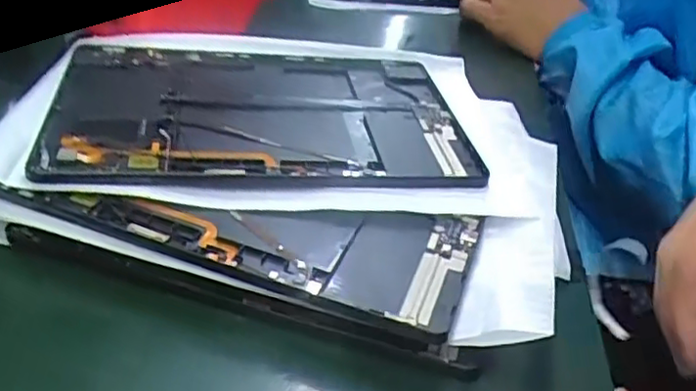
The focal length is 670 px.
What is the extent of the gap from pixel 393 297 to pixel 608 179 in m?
0.324

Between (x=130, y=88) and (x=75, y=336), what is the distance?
6.33 inches

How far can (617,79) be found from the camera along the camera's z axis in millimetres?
553

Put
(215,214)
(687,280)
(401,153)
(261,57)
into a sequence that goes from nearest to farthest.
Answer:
(687,280)
(215,214)
(401,153)
(261,57)

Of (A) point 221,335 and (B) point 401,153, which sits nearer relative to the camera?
(A) point 221,335

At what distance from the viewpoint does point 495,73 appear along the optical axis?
594 mm

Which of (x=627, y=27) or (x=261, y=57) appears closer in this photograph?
(x=261, y=57)

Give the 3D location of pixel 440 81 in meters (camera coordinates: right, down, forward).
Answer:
(0.068, -0.084, 0.491)

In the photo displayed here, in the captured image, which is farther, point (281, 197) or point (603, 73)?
point (603, 73)

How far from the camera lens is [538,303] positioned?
11.10 inches

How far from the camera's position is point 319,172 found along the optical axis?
1.131ft

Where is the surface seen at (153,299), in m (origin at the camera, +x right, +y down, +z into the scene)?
(-0.091, 0.049, 0.312)

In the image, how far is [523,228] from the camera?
339mm

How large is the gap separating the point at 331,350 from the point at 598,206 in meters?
0.362

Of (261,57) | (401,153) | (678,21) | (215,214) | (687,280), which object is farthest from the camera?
(678,21)

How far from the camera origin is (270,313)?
29.9 centimetres

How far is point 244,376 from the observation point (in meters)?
0.276

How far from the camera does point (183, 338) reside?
0.296 metres

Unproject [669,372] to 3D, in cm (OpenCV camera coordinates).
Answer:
(30.0, 16.6, 62.1)

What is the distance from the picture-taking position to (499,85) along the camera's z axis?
612 mm

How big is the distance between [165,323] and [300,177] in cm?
9.6

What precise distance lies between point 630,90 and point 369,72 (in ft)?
0.790

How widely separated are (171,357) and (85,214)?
0.080 m
